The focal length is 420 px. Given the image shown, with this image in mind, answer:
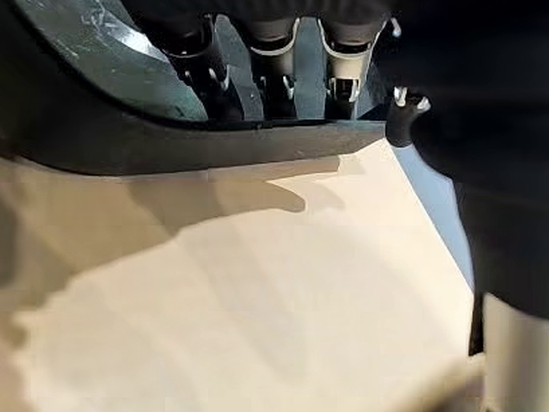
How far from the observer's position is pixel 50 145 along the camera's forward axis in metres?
0.114

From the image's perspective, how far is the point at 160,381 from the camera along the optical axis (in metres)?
0.109

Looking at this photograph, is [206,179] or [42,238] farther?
[206,179]

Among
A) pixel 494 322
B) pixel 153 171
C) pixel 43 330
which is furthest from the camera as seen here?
pixel 153 171

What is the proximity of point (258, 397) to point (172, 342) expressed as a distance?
0.097ft

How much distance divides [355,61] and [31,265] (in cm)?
11.1

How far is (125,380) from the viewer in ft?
0.346

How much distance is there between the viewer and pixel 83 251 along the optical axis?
0.114 metres

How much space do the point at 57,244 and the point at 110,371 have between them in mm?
35

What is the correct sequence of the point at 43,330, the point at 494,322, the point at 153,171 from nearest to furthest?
the point at 494,322, the point at 43,330, the point at 153,171

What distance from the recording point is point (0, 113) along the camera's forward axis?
104mm

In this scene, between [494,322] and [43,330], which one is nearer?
[494,322]

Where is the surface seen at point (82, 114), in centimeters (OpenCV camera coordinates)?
(-4.5, -2.1, 10.4)

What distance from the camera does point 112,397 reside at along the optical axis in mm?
102

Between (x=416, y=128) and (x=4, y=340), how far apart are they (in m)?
0.098

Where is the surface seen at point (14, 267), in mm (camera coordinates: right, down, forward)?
(-62, 15, 104)

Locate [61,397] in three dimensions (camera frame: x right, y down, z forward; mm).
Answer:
(-48, 44, 98)

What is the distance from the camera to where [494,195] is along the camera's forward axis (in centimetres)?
5.3

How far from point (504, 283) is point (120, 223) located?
3.93 inches

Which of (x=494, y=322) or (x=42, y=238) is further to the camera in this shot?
(x=42, y=238)

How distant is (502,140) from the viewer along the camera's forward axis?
0.166 feet

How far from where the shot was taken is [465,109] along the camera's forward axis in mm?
54
